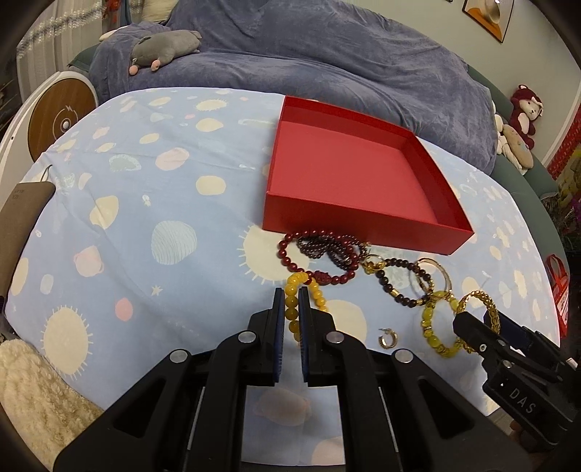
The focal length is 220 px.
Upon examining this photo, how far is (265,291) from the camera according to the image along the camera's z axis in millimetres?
175

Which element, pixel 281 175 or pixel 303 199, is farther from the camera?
pixel 281 175

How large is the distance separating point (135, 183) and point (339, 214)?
0.757 ft

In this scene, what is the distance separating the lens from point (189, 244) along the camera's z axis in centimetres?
18.4

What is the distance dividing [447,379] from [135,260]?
1.030 feet

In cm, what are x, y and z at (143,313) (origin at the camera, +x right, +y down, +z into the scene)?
(-11.5, 6.1, 14.0)

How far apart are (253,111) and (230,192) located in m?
0.223

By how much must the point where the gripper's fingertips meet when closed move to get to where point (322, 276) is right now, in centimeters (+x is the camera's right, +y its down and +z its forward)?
(2.7, -0.1, 5.6)

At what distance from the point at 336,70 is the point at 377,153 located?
0.849 metres

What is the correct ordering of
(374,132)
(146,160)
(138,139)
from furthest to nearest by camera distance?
1. (374,132)
2. (138,139)
3. (146,160)

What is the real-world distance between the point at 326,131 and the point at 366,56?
102.7 centimetres

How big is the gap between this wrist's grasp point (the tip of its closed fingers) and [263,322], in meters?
0.046

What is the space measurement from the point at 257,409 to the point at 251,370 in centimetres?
9.6

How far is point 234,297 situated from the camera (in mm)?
166

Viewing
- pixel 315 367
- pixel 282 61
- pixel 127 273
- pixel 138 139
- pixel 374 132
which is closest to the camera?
pixel 315 367

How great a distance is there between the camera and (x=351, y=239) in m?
0.205

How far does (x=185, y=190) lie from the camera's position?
8.64 inches

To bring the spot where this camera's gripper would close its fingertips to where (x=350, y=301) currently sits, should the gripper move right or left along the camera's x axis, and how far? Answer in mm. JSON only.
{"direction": "right", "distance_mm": 51}

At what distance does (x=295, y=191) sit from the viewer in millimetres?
246

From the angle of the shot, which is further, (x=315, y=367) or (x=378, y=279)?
(x=378, y=279)

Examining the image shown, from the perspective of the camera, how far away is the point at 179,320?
145 mm

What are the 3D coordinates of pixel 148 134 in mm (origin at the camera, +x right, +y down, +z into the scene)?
(-227, -162, 276)

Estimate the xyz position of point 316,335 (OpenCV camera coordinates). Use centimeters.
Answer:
(1.0, 3.7, 7.8)

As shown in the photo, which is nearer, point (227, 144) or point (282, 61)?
point (227, 144)

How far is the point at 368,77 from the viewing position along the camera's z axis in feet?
3.062

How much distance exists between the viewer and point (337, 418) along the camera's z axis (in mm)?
121

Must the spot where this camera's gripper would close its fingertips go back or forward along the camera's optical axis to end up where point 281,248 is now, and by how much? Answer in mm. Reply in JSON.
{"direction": "forward", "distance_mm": 65}
